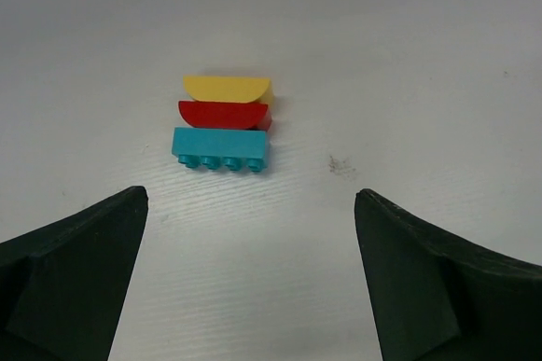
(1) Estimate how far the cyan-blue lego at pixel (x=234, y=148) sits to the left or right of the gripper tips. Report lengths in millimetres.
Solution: left: 13 mm
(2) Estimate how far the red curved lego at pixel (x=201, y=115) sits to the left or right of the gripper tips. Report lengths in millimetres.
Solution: left: 36 mm
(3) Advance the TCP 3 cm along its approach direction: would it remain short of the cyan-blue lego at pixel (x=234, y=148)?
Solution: yes
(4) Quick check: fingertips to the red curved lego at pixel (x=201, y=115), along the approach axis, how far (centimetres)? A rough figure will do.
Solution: 10 cm
